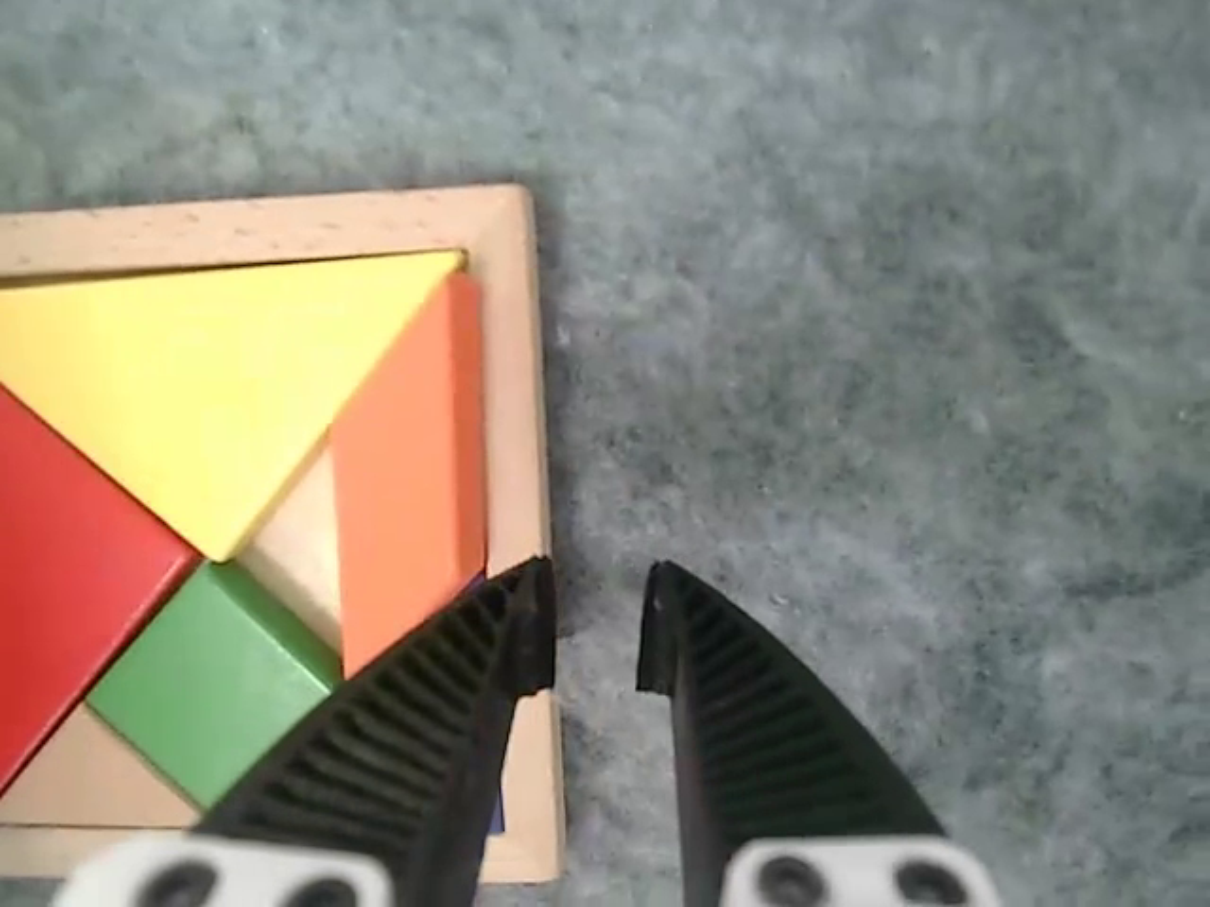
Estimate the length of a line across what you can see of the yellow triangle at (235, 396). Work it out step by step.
Real size ≈ 4.7 cm
Edge pixels: (226, 269), (246, 537)
Size in pixels = √((246 - 226)² + (537 - 269)²) = 269 px
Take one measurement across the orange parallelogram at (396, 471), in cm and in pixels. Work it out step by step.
Real size ≈ 2.6 cm
Edge pixels: (334, 473), (485, 470)
Size in pixels = √((485 - 334)² + (473 - 470)²) = 151 px
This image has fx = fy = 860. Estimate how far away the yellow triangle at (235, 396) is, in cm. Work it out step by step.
Depth = focal length × real size / size in pixels = 860 × 4.7 / 269 = 15.0 cm
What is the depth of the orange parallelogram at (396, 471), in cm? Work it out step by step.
Depth = focal length × real size / size in pixels = 860 × 2.6 / 151 = 14.8 cm
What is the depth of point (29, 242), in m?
0.146
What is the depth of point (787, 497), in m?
0.153
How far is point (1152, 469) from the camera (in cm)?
14.6
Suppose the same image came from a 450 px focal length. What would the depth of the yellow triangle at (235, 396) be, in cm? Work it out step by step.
Depth = focal length × real size / size in pixels = 450 × 4.7 / 269 = 7.9 cm
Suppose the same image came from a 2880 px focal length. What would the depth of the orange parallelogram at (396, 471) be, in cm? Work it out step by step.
Depth = focal length × real size / size in pixels = 2880 × 2.6 / 151 = 49.6 cm
